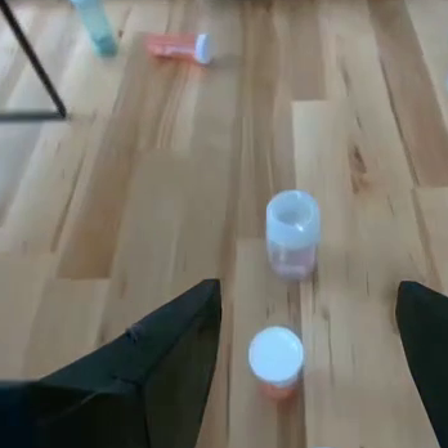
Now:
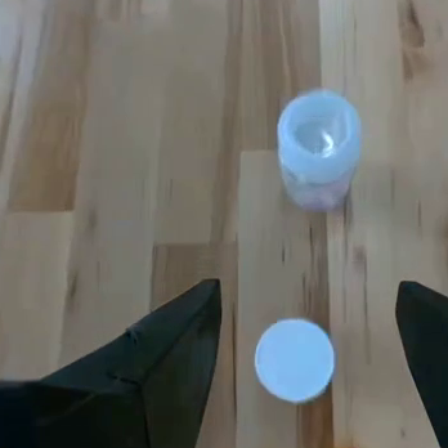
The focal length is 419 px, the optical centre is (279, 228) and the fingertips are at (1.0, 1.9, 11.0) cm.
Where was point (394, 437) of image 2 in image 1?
out of view
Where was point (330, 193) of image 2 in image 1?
[302, 266]
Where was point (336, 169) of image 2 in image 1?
[307, 238]
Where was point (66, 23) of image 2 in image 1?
[116, 152]
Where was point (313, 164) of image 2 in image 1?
[291, 234]
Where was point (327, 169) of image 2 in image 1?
[301, 238]
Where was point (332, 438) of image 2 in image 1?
out of view
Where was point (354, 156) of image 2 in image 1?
[317, 237]
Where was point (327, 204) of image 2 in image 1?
[300, 275]
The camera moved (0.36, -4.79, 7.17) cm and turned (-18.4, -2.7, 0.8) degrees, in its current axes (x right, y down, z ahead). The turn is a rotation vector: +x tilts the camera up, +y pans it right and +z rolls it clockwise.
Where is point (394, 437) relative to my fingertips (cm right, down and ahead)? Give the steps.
Match in image 1: out of view, so can't triangulate
Depth by eye ≈ 18.5 cm
Right of the camera = (x − centre x) × depth ÷ focal length = (394 − 279) × 18.5 ÷ 419 = 5.1 cm
Down from the camera = (y − centre y) × depth ÷ focal length = (437 − 228) × 18.5 ÷ 419 = 9.2 cm
Offset = (right, down, depth) − fingertips = (5.1, 9.2, 18.5) − (1.0, 1.9, 11.0) = (4.1, 7.3, 7.5) cm
Between the fingers? no
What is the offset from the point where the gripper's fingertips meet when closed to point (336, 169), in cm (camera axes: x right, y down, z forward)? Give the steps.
Match in image 1: (307, 238)
Lens distortion: small
With the camera's turn undone = (307, 238) rotated by (18.4, 2.7, -0.8) degrees = (328, 99)
Shift in y = 99 − 169 = -70 px
Pixels from centre = 99 − 228 = -129 px
Depth = (focal length × move down − pixels from centre × move ahead) ÷ shift = (419 × (-4.79) − (-129) × 7.17) ÷ (-70) = (-2007.01 − (-924.93)) ÷ (-70) = -1082.08 ÷ (-70) = 15.5 cm
Right of the camera = (x − centre x) × depth ÷ focal length = (336 − 279) × 15.5 ÷ 419 = 2.1 cm
Down from the camera = (y − centre y) × depth ÷ focal length = (169 − 228) × 15.5 ÷ 419 = -2.2 cm
Offset = (right, down, depth) − fingertips = (2.1, -2.2, 15.5) − (1.0, 1.9, 11.0) = (1.1, -4.1, 4.5) cm
Between the fingers? no
